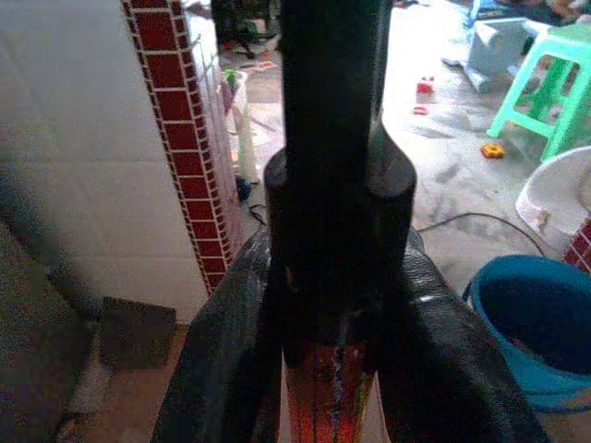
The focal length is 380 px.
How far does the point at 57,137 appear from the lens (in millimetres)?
529

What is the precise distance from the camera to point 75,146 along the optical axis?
539 millimetres

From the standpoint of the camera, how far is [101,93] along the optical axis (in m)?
0.48

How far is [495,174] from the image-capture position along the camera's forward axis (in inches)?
47.80

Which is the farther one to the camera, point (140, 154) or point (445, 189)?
point (445, 189)

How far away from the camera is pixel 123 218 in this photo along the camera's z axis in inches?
24.75

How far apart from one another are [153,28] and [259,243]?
439 mm

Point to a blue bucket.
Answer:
[528,325]

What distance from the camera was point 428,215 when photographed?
1.09 m

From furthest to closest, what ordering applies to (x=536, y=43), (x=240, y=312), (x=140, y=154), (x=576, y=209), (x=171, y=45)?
1. (x=536, y=43)
2. (x=576, y=209)
3. (x=140, y=154)
4. (x=171, y=45)
5. (x=240, y=312)

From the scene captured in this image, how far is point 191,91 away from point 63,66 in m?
0.16

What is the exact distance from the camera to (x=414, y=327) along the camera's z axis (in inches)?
2.37

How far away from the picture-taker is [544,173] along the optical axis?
1.04 meters

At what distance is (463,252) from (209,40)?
0.80 m

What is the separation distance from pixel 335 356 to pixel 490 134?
1523 millimetres

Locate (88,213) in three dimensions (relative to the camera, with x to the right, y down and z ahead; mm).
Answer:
(-351, -12, 627)

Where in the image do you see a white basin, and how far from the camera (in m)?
[560, 197], 1.039 m

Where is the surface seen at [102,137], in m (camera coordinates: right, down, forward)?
(-0.273, -0.117, 0.525)

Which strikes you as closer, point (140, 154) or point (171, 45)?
point (171, 45)
